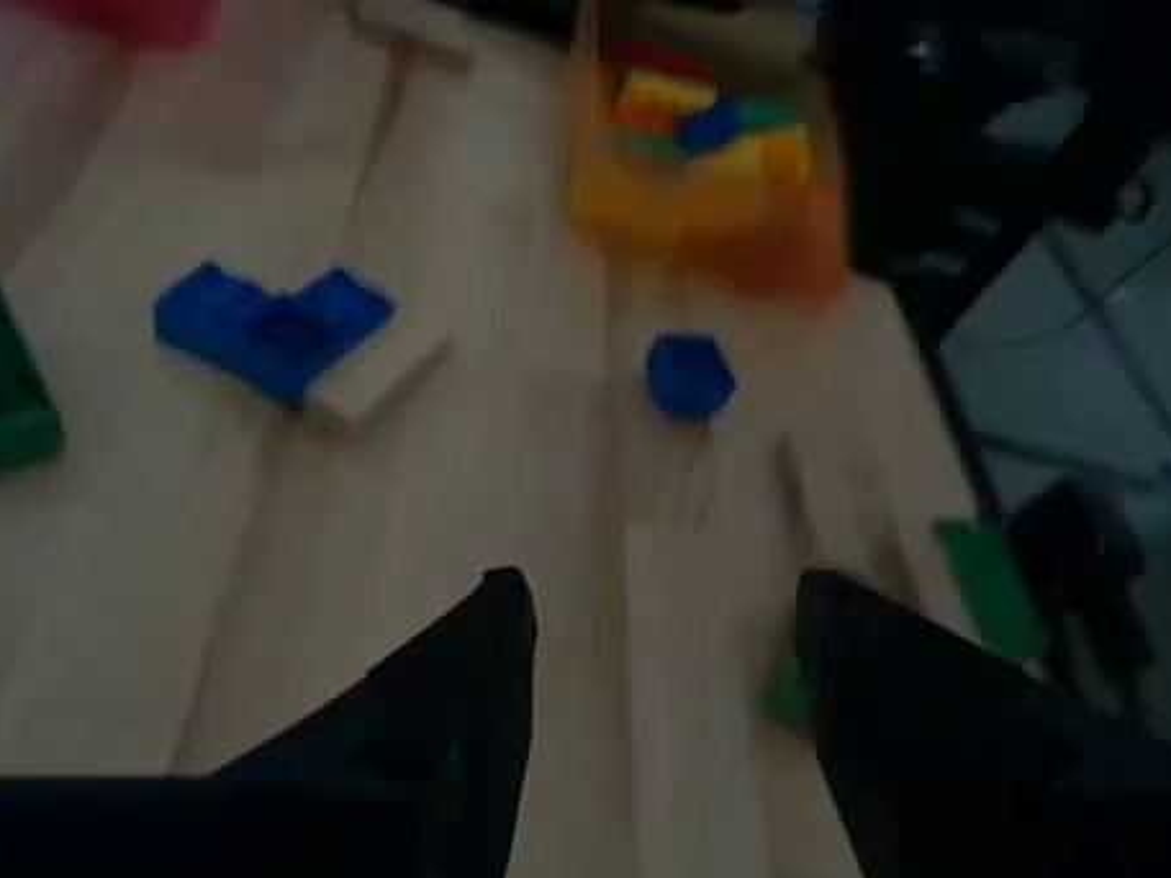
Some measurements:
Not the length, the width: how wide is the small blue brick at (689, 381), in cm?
3.9 cm
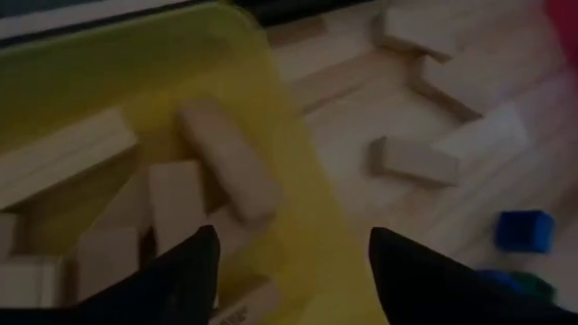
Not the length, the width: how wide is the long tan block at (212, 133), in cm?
2.4 cm
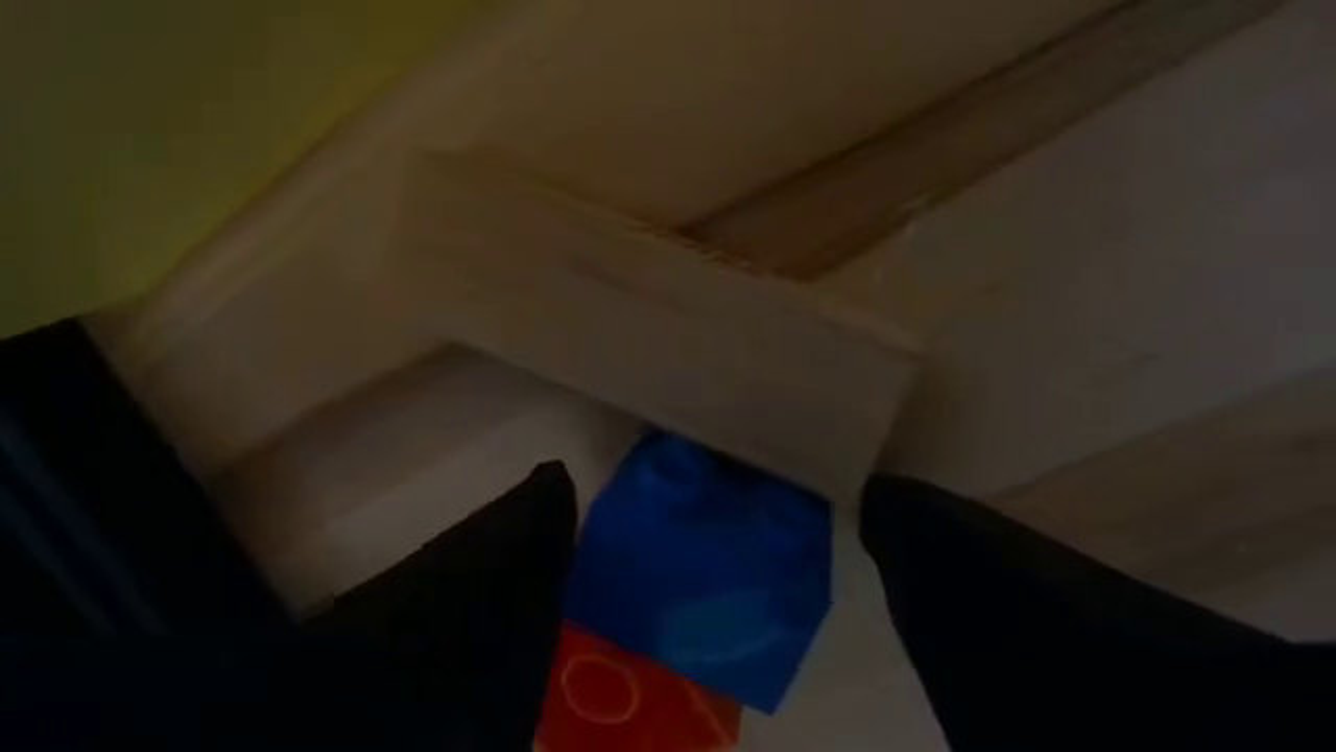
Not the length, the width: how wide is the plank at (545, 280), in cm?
2.4 cm
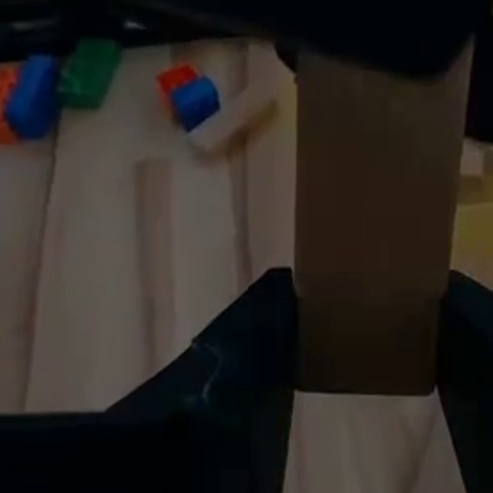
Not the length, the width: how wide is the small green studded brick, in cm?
3.8 cm
